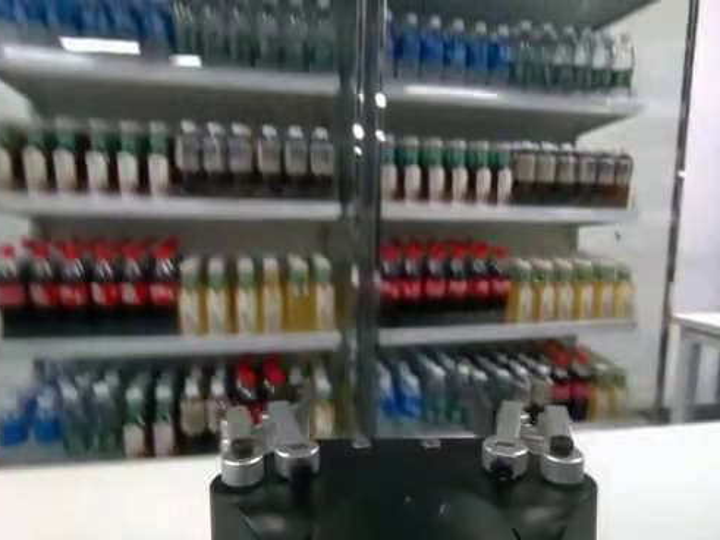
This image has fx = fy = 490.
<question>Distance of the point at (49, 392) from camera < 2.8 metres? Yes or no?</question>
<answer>yes</answer>
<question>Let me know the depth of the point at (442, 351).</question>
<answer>1.65 metres</answer>
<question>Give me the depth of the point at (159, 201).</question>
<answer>1.21 metres</answer>
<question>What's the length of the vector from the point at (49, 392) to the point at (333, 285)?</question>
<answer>0.81 metres</answer>
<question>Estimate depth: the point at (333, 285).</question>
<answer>1.40 metres</answer>
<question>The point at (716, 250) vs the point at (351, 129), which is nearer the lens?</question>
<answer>the point at (351, 129)</answer>
